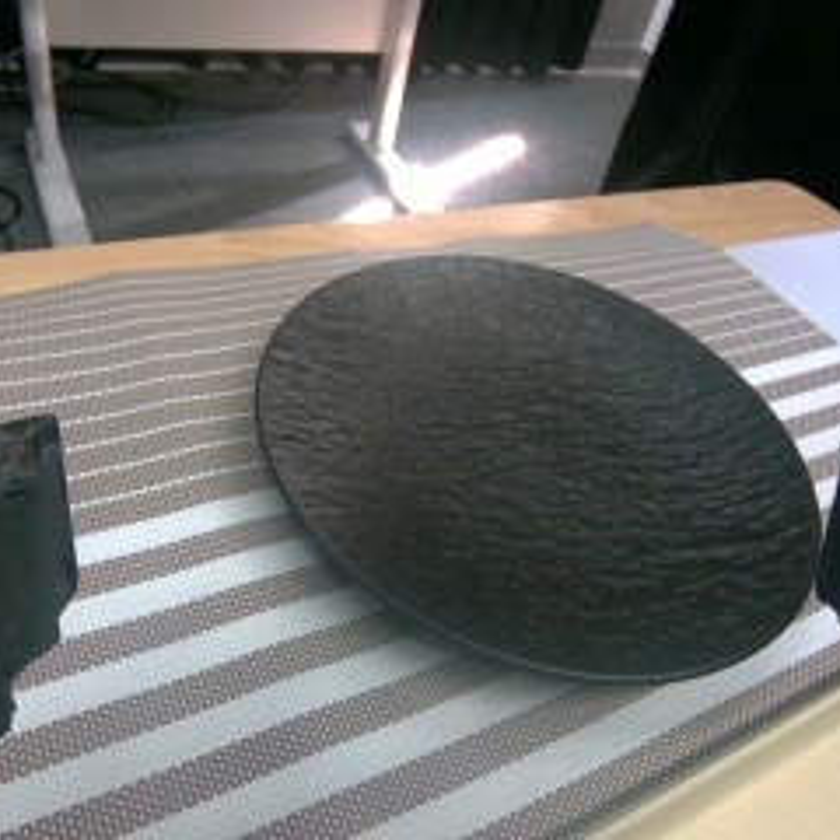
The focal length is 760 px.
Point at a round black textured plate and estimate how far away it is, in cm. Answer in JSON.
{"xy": [540, 470], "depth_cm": 28.3}
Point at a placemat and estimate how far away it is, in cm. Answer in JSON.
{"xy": [243, 708], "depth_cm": 20.7}
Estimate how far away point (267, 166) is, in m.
1.764
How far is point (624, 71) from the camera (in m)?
2.688
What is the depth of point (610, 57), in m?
2.622
